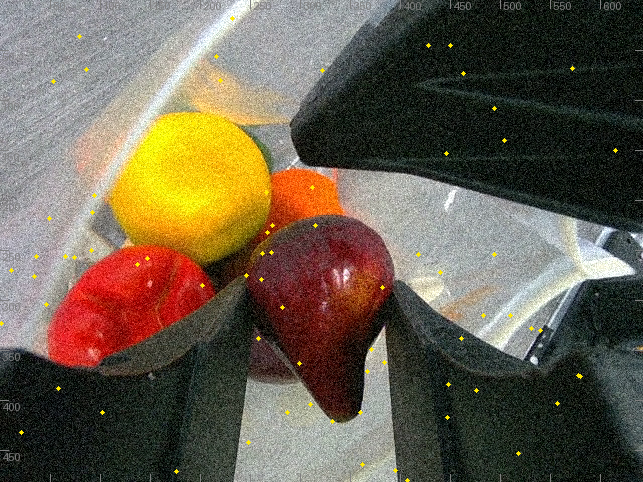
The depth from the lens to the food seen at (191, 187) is 0.172m.
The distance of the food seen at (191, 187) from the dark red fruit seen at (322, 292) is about 0.090m.
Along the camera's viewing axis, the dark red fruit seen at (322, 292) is 0.114m out.
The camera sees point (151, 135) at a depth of 0.171m.
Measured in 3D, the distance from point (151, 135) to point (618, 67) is 0.164m.
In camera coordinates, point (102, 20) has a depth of 0.299m.
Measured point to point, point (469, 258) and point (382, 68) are 0.321m apart.
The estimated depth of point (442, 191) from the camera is 0.368m.
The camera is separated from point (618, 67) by 0.061m.
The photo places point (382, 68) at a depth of 0.070m.
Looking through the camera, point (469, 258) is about 0.363m away.
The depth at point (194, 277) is 0.161m.
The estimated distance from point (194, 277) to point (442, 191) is 0.272m.
